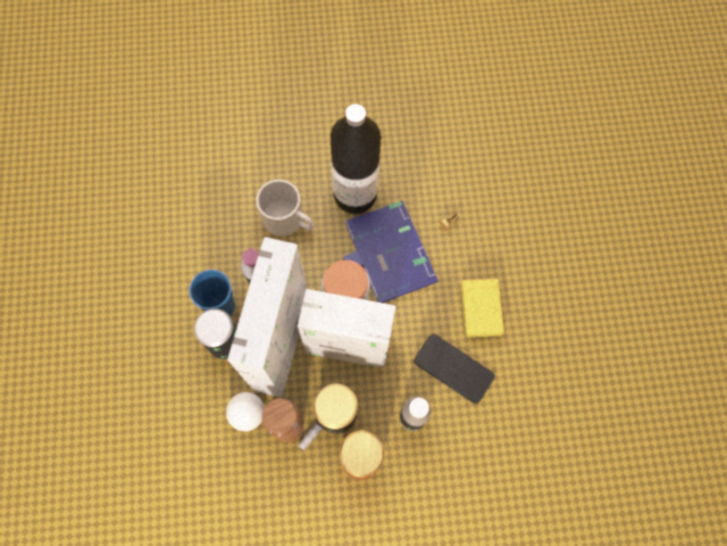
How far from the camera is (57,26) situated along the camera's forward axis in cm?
154.5

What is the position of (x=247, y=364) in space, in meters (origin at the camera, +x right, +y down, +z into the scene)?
(-0.167, 0.132, 1.026)

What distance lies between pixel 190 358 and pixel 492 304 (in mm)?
572

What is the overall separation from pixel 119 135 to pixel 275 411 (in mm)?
694

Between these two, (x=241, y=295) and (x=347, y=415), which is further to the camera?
(x=241, y=295)

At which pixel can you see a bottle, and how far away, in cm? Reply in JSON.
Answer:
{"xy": [415, 413], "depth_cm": 116.2}

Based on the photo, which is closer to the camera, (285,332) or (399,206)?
(285,332)

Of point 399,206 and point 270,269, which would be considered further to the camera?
point 399,206

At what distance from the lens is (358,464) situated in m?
1.164

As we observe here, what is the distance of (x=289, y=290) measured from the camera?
1.106m

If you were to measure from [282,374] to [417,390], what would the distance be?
0.834ft

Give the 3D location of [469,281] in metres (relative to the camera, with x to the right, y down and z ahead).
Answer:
(0.200, 0.016, 1.346)

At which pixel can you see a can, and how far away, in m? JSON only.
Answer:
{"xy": [216, 332], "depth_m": 1.216}

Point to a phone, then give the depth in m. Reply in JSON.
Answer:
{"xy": [454, 369], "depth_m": 1.317}

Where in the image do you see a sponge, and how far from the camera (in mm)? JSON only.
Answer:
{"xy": [482, 308], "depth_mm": 1330}

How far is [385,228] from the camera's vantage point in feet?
4.595

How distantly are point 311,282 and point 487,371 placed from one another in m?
0.372

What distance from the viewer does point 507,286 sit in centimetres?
137.7

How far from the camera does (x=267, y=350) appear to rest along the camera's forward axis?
1.033m

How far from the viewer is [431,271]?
1.374 m

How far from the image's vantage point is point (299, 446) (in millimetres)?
1265
